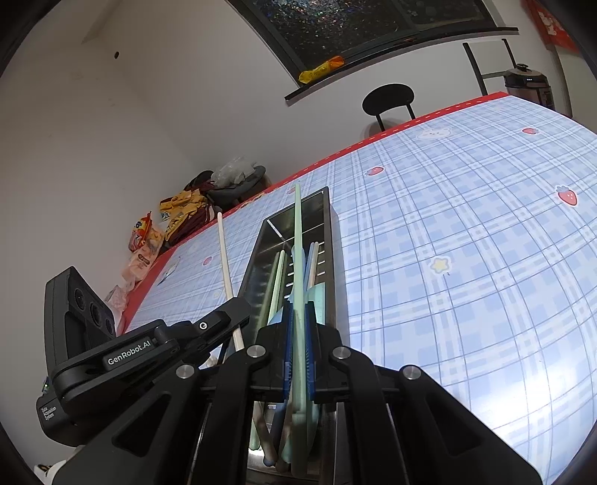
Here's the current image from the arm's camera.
The camera is separated from the point at 180,79 by 95 centimetres.
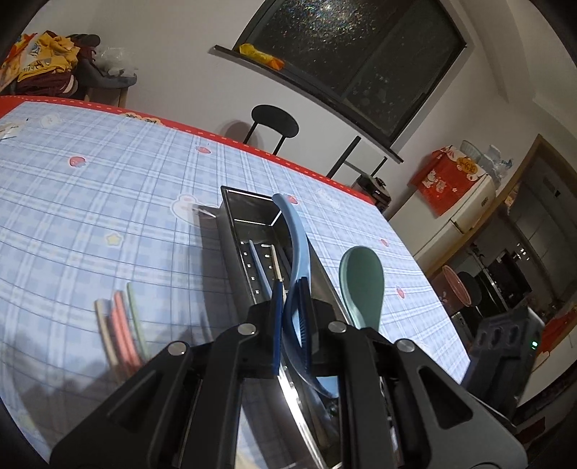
The camera is separated from the point at 332,90 by 120 centimetres.
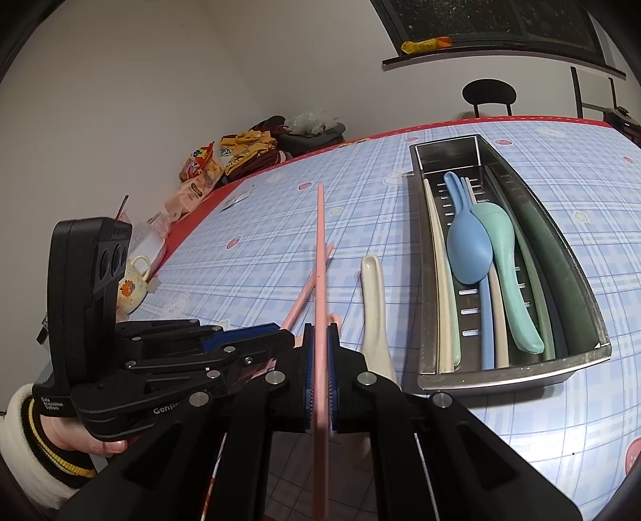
The camera is separated from the point at 261,104 by 120 centimetres.
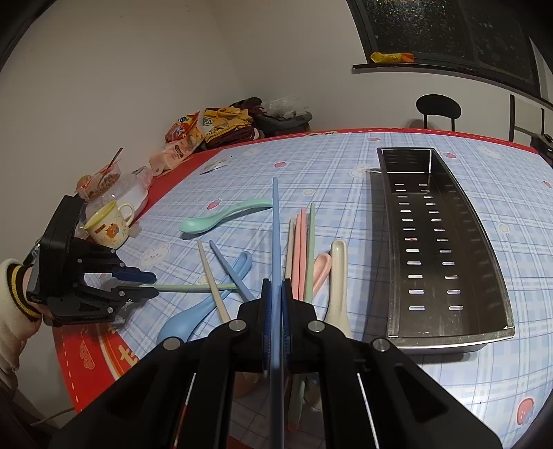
The camera is separated from the point at 272,80 by 110 centimetres.
